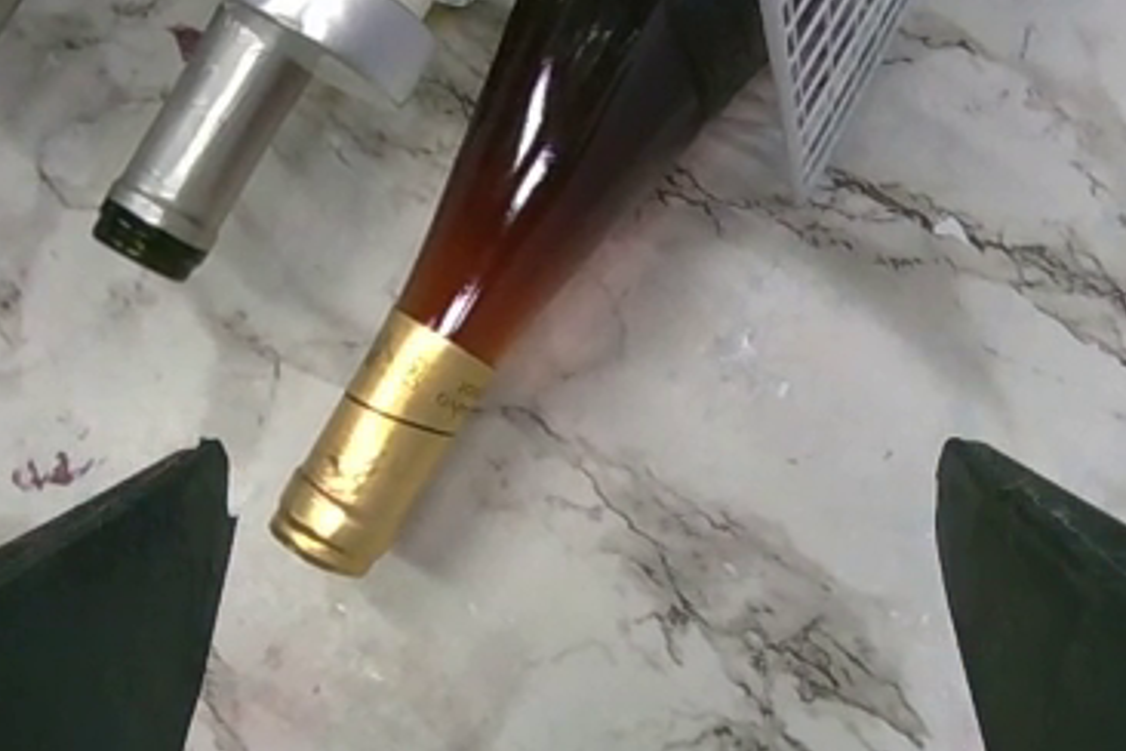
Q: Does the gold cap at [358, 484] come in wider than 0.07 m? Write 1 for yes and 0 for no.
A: 0
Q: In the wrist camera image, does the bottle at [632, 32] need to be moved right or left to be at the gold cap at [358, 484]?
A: Left
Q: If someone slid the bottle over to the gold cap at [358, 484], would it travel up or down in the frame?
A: Down
